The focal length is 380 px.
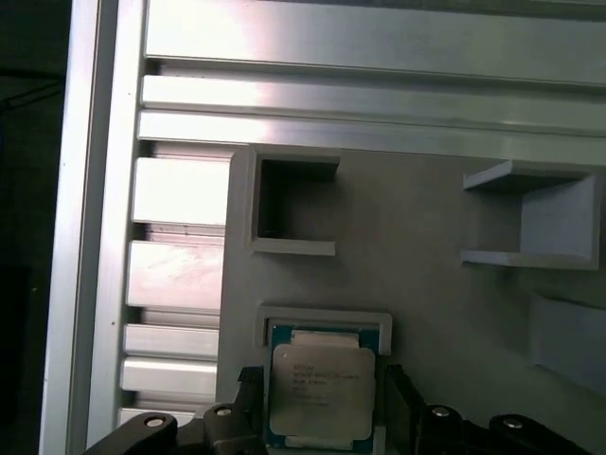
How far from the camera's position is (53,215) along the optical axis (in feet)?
3.379

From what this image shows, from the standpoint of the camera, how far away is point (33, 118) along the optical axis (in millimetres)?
1036

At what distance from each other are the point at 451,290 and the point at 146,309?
0.143 meters

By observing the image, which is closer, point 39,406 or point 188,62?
point 188,62

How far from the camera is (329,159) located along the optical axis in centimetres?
13.7

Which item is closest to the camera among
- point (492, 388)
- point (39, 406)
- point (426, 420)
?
point (426, 420)

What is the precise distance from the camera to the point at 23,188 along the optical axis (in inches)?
40.71

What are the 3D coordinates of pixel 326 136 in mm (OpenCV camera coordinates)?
(12, -45, 180)

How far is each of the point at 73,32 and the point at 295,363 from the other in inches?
7.37

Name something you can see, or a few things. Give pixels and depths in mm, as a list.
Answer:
- cpu [322, 389]: 154 mm

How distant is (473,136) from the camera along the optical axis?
0.588 feet

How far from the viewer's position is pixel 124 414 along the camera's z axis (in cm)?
17.6

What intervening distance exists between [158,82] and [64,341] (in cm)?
13.2

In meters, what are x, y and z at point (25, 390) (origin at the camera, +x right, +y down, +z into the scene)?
(-0.755, 0.434, 1.016)

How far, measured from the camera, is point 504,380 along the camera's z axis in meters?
0.169

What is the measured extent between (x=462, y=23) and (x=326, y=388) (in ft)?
0.591

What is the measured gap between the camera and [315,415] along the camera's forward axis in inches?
6.07
